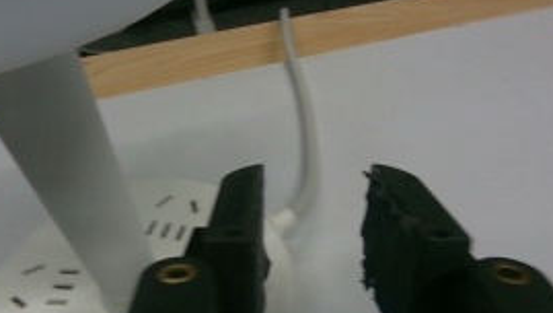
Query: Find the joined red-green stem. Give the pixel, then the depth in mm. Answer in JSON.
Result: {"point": null, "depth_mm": null}
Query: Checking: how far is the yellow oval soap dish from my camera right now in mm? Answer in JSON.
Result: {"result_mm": null}
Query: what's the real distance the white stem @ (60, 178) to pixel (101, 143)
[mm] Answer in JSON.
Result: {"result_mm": 13}
